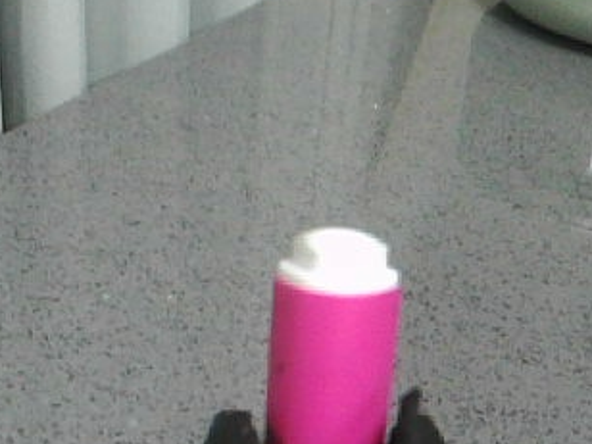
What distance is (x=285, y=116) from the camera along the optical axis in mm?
566

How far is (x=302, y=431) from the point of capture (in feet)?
0.342

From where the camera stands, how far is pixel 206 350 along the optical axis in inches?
14.96

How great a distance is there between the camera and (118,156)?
0.504m

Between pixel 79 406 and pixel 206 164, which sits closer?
pixel 79 406

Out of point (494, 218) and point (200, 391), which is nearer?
point (200, 391)

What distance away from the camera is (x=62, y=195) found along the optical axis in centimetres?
46.5

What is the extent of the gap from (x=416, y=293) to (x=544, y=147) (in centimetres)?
18.7

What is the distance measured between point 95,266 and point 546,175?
26.3 cm

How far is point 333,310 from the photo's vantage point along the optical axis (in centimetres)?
10.2

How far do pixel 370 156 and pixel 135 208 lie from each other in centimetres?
14.3

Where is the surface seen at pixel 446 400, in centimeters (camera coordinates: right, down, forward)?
(5.9, 7.0, 36.9)

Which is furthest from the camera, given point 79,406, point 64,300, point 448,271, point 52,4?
point 52,4

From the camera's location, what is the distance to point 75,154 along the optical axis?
50.1 centimetres

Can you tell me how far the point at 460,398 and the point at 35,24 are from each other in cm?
31.5

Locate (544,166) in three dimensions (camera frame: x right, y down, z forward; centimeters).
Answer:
(14.4, -3.2, 54.5)

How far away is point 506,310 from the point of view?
422 mm

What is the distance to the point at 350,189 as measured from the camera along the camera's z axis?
0.500 meters

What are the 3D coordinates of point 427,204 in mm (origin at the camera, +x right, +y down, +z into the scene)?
(69, -9, 495)

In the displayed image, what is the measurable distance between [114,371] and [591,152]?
0.335 m

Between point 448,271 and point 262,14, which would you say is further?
point 262,14

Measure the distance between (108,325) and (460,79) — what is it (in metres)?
0.345

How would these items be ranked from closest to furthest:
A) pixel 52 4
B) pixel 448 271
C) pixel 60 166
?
pixel 448 271 < pixel 60 166 < pixel 52 4
